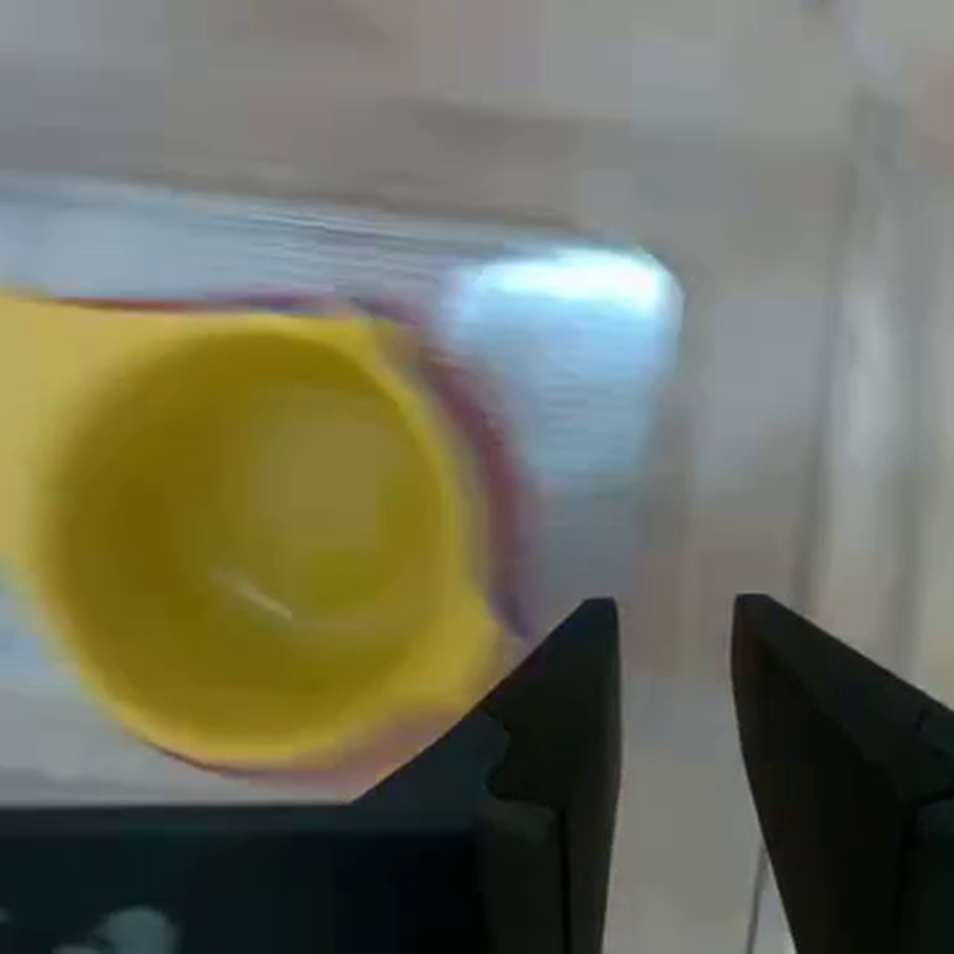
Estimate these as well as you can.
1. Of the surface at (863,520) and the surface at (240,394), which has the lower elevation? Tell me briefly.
The surface at (863,520) is lower.
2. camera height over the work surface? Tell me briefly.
It's 20.8 cm up.
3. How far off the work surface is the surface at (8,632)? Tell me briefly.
Its height is 0.0 cm.
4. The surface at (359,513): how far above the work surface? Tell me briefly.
Its height is 2.1 cm.
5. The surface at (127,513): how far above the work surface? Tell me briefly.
It's 4.0 cm up.
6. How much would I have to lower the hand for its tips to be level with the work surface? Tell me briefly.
The tips are 10.0 cm up.
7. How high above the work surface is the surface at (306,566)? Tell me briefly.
Its height is 2.2 cm.
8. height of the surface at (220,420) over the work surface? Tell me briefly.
Its height is 2.6 cm.
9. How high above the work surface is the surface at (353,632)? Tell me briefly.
It's 2.7 cm up.
